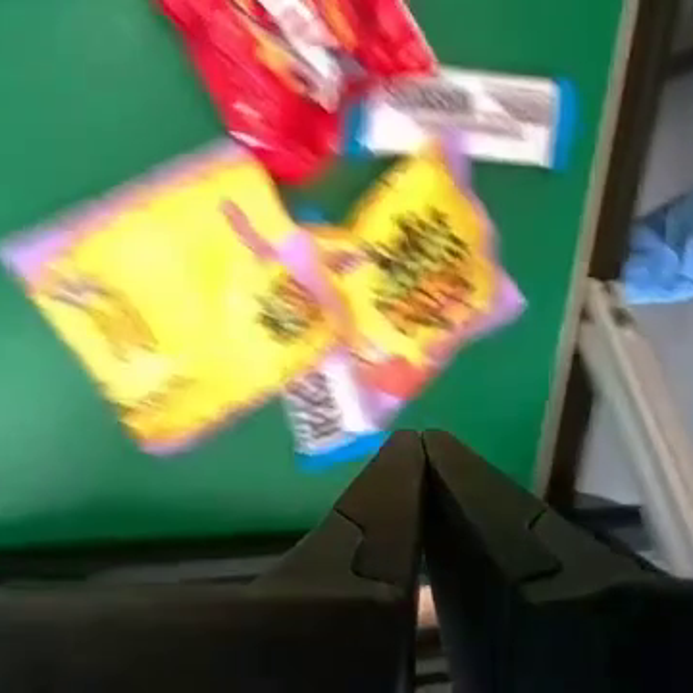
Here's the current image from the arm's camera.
Measured across, the large yellow packet seen at column 168, row 276 comes to 8.1 centimeters.
